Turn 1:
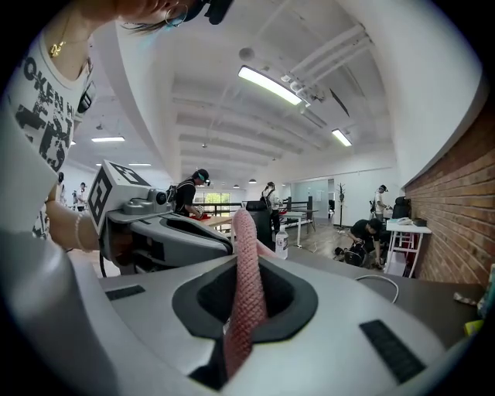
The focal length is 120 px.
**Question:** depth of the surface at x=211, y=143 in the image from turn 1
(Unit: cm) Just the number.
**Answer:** 418

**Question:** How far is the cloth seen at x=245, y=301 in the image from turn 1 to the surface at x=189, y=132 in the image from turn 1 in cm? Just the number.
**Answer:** 471

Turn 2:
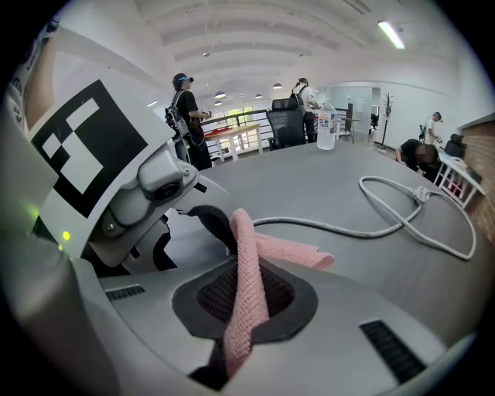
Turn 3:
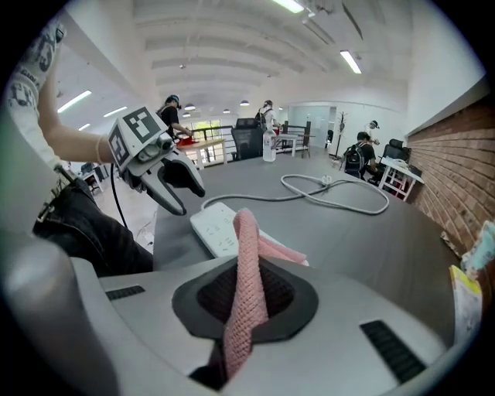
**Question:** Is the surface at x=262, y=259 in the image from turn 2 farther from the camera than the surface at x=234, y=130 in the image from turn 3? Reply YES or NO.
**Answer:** NO.

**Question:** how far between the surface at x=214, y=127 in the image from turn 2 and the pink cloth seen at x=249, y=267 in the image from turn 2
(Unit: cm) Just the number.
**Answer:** 357

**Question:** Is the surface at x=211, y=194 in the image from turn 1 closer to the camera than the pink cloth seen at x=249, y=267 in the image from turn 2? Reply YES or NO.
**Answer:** NO.

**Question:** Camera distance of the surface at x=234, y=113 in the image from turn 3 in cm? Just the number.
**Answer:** 450

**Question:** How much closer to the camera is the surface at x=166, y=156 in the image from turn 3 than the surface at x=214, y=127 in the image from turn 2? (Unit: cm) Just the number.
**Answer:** 270

